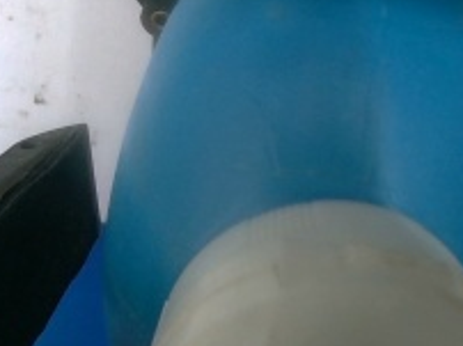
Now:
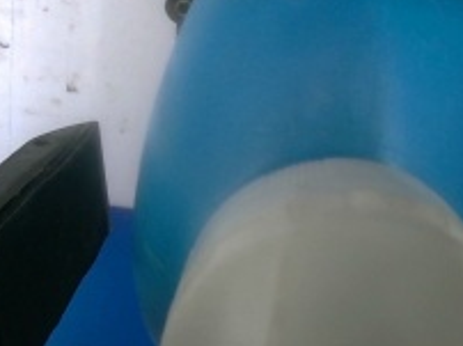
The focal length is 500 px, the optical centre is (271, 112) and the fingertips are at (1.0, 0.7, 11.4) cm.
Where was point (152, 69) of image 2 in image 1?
[125, 80]
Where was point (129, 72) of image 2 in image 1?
[101, 82]
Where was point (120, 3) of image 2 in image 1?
[91, 11]
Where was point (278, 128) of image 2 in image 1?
[261, 167]
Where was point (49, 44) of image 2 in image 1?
[14, 54]
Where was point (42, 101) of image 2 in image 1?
[8, 114]
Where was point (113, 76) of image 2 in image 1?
[84, 87]
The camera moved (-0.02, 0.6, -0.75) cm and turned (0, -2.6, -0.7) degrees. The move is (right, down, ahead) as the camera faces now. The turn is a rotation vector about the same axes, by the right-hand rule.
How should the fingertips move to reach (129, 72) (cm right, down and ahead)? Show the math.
In image 1: (101, 82)
Lens distortion: small
Without the rotation = (101, 82) rotated by (0, 2.6, 0.7) degrees = (126, 81)
Parallax in y = 81 − 72 = 9 px, too small to triangulate
Estimated depth ≈ 32.3 cm
Right of the camera = (x − centre x) × depth ÷ focal length = (129 − 271) × 32.3 ÷ 500 = -9.2 cm
Down from the camera = (y − centre y) × depth ÷ focal length = (72 − 112) × 32.3 ÷ 500 = -2.6 cm
From the fingertips = (right, down, depth) − fingertips = (-9.2, -2.6, 32.3) − (1.0, 0.7, 11.4) = (-10.2, -3.3, 20.9) cm
Between the fingers? no
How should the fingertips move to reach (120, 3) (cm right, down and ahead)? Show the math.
In image 1: (91, 11)
Lens distortion: small
Without the rotation = (91, 11) rotated by (0, 2.6, 0.7) degrees = (117, 10)
Parallax in y = 10 − 3 = 7 px, too small to triangulate
Estimated depth ≈ 31.3 cm
Right of the camera = (x − centre x) × depth ÷ focal length = (120 − 271) × 31.3 ÷ 500 = -9.5 cm
Down from the camera = (y − centre y) × depth ÷ focal length = (3 − 112) × 31.3 ÷ 500 = -6.8 cm
From the fingertips = (right, down, depth) − fingertips = (-9.5, -6.8, 31.3) − (1.0, 0.7, 11.4) = (-10.5, -7.5, 19.9) cm
Between the fingers? no
